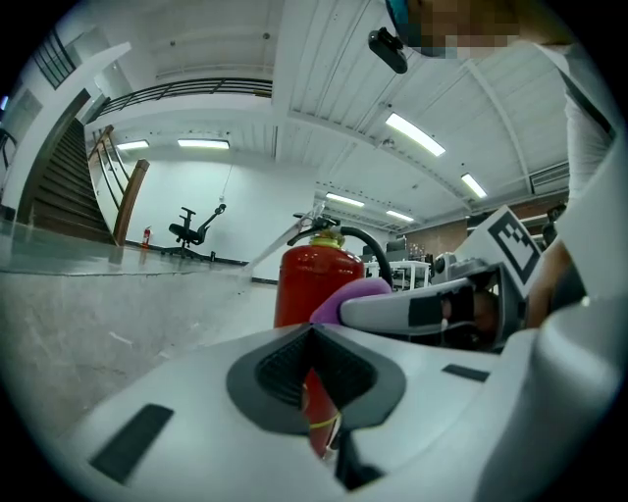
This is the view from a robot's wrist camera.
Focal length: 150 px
- closer one? the surface at [227, 220] / the surface at [317, 195]
Reply in plain English.
- Of the surface at [227, 220] and the surface at [317, 195], nearest the camera position is the surface at [227, 220].
- Is the surface at [318, 196] nearer than 300 centimetres to the camera or not? Reply YES or NO.
- NO.
- Is the surface at [303, 339] or is the surface at [307, 171] the farther one from the camera? Reply in plain English.
- When the surface at [303, 339] and the surface at [307, 171] are compared by camera distance, the farther is the surface at [307, 171].
- I need to know: is the surface at [362, 175] nearer the camera than the surface at [239, 136] is? Reply YES or NO.
- NO.
